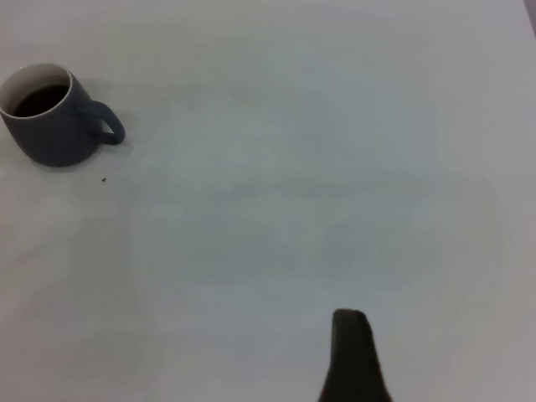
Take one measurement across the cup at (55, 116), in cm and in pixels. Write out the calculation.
True size ≈ 9.3 cm
Endpoints: (18, 144), (87, 93)
Size in the image = √((87 − 18)² + (144 − 93)²) = 86 px
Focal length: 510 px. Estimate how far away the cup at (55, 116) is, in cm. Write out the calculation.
Distance from the camera = focal length × true size / size in the image = 510 × 9.3 / 86 = 55.2 cm
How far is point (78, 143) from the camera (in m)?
0.57
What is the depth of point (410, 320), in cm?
48.8
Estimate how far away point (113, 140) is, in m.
0.60
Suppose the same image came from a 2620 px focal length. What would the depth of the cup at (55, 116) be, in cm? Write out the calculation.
Distance from the camera = focal length × true size / size in the image = 2620 × 9.3 / 86 = 283.3 cm
